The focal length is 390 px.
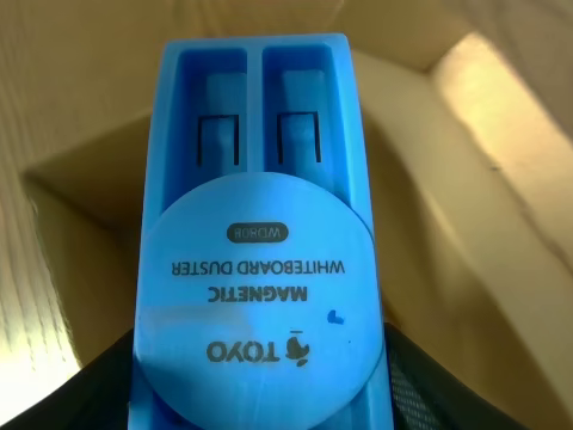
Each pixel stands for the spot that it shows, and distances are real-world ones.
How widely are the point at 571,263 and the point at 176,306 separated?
25.2 centimetres

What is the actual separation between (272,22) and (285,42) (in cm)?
21.7

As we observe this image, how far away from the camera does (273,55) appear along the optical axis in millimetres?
106

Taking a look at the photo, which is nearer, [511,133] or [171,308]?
[171,308]

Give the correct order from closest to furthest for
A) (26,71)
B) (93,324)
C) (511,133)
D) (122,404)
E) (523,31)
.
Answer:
1. (122,404)
2. (93,324)
3. (511,133)
4. (26,71)
5. (523,31)

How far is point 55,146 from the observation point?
0.255m

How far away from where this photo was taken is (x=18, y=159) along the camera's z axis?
0.251m

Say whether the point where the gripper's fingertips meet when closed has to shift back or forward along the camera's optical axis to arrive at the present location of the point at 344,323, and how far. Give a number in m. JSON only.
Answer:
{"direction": "back", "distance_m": 0.017}

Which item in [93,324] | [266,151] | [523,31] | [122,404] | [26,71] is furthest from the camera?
[523,31]

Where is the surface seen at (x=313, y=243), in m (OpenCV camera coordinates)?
(0.006, 0.006, 0.082)

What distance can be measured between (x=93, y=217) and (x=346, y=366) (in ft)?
0.578

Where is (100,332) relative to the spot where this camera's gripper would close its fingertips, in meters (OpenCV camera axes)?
(-0.070, 0.014, 0.059)

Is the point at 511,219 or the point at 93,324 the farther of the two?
the point at 511,219

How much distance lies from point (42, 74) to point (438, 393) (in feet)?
1.040

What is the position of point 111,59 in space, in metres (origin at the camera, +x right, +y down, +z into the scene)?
(-0.129, -0.115, 0.277)

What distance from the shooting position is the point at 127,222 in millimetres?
234

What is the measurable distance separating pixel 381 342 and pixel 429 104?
0.202 meters

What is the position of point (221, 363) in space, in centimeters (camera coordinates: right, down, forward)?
(-1.3, 2.9, 7.4)

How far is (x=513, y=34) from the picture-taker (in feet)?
1.011

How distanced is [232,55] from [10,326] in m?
0.220

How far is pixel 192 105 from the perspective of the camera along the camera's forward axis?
10.6 cm

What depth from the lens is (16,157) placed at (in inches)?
9.87

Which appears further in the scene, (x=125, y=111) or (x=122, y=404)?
(x=125, y=111)

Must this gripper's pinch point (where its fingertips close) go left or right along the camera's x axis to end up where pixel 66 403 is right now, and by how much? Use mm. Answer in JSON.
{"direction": "left", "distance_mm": 28}

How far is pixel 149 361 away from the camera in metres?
0.073

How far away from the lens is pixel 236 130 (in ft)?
0.343

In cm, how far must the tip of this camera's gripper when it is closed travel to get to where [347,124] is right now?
6.0
